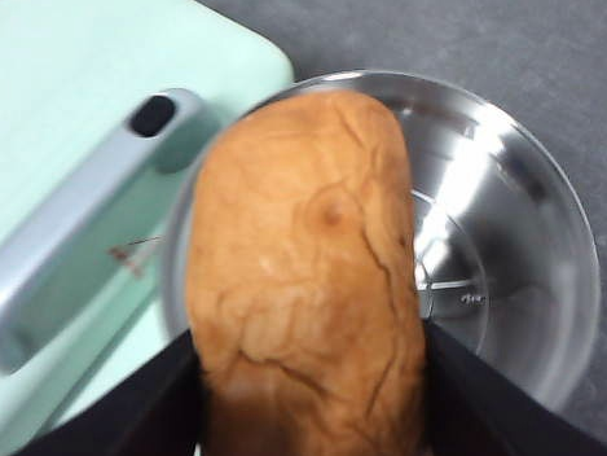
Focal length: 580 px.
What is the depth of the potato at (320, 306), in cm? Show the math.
True size ~ 4.4 cm
Edges: (188, 317), (417, 298)
Size in pixels = sqrt((417 - 188)**2 + (317 - 298)**2) = 230 px
Distance from the camera = focal length * true size / size in pixels = 580 * 4.4 / 230 = 11.1 cm
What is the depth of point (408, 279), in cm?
11.1
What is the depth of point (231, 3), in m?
0.443
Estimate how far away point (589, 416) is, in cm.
31.9
